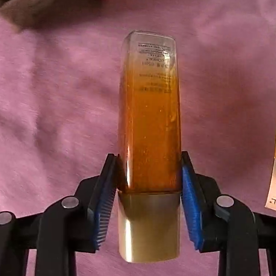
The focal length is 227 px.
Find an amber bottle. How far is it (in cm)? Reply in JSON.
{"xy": [149, 112], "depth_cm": 10.6}
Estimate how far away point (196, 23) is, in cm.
17.7
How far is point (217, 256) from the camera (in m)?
0.15
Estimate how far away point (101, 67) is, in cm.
15.1
